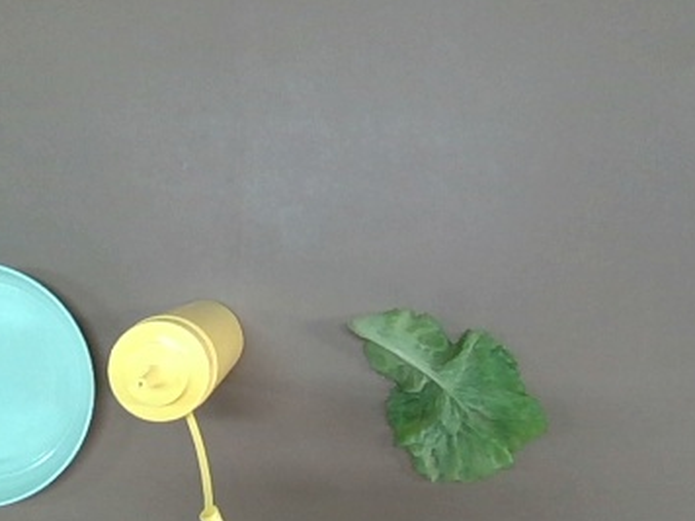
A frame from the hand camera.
1. in this photo, which way does the yellow squeeze bottle have to slide to end up at the green lettuce leaf: right or left?
[A] left
[B] right
B
2. Compared with 10 inches, is the green lettuce leaf narrower?
[A] No
[B] Yes
B
